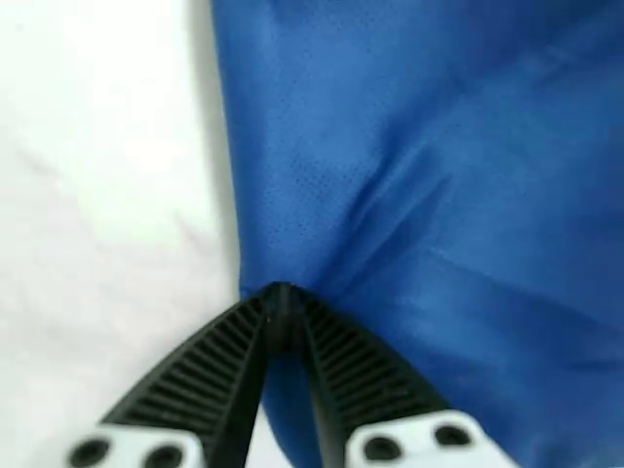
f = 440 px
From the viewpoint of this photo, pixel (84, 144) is 122 millimetres away.
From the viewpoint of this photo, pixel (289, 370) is 125 millimetres away.
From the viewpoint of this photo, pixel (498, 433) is 135 millimetres away.
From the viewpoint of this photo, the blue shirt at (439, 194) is 127 millimetres away.
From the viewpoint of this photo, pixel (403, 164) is 125 millimetres away.
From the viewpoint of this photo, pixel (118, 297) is 128 millimetres away.
